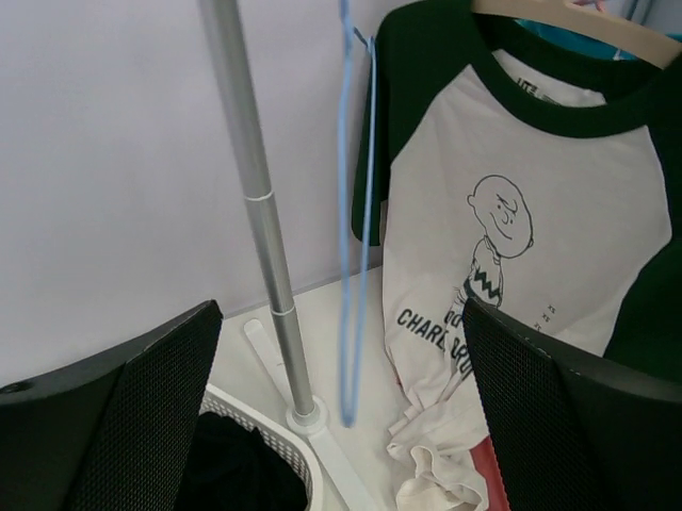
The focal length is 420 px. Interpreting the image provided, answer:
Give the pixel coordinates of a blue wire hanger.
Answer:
[344, 213]

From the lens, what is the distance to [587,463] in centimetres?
7.4

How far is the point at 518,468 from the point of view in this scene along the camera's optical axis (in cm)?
10.3

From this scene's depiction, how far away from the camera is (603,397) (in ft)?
0.226

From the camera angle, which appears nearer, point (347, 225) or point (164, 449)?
point (164, 449)

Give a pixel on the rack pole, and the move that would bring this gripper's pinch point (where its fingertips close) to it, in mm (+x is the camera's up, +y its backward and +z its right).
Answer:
(261, 234), offset (36, -161, -60)

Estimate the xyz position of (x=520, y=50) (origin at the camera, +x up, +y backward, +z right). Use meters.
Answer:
(0.183, -0.361, 0.154)

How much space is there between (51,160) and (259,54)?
0.252 metres

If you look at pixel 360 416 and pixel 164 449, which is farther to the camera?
pixel 360 416

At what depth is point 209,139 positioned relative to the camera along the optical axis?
0.498 meters

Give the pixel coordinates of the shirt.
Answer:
[437,256]

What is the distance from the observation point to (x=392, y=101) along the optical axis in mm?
498

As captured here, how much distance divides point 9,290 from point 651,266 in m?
0.697

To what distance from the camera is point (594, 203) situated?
0.355 m

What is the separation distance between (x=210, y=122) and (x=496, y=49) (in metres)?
0.316

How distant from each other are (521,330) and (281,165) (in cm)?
49.2

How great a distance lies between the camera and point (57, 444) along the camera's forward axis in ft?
0.214

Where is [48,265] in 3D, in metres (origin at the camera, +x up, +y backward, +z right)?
(-0.008, -0.522, -0.375)

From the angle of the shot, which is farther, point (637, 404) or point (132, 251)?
point (132, 251)

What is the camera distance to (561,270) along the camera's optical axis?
41.5cm
